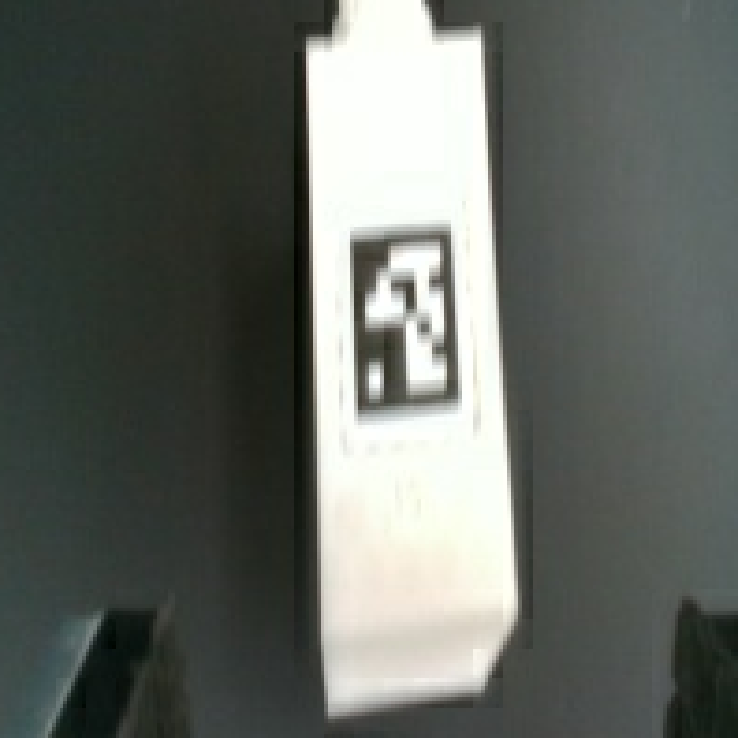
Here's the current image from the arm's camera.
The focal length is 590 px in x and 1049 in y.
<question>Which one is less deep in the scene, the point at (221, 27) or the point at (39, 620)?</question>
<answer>point at (39, 620)</answer>
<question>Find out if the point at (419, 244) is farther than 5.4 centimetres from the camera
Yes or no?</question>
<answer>yes</answer>
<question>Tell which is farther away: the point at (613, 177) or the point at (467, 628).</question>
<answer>point at (613, 177)</answer>
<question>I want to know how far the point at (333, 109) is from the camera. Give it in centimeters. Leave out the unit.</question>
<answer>11.9</answer>
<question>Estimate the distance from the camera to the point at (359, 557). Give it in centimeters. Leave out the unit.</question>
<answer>10.6</answer>
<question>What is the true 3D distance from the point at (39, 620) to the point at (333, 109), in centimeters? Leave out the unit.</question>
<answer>9.3</answer>
